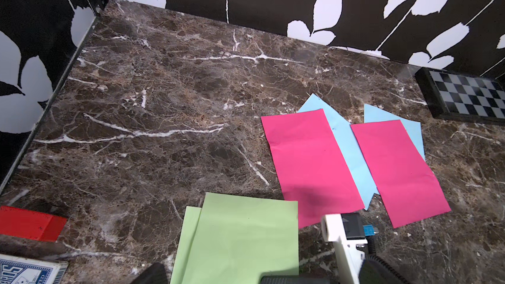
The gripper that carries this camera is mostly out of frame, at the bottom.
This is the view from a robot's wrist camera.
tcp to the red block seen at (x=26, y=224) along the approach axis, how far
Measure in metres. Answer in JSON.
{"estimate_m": 0.113}
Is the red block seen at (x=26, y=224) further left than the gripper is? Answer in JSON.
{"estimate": true}
